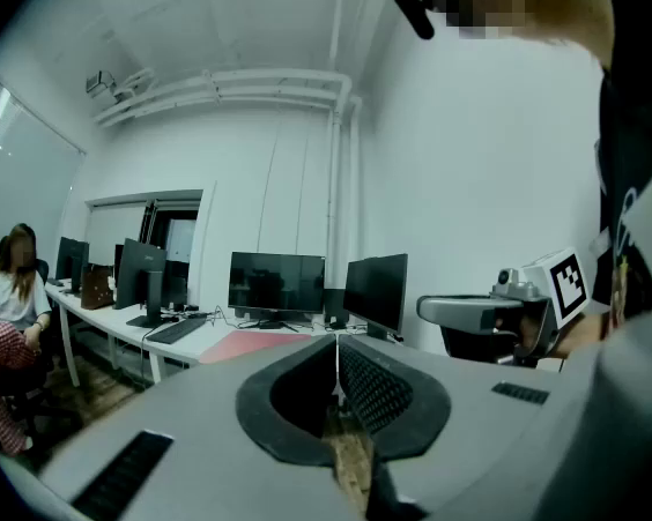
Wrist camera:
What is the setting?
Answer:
An office with white desks
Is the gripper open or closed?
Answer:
Closed, or nearly so
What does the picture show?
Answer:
A wide-angle view past a gripper's black fingers into a white-walled office, with monitors on white desks, a seated person at left and part of another person at right beside a grey device with a black-and-white marker.
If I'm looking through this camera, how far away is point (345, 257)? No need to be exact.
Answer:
Approx. 4 feet
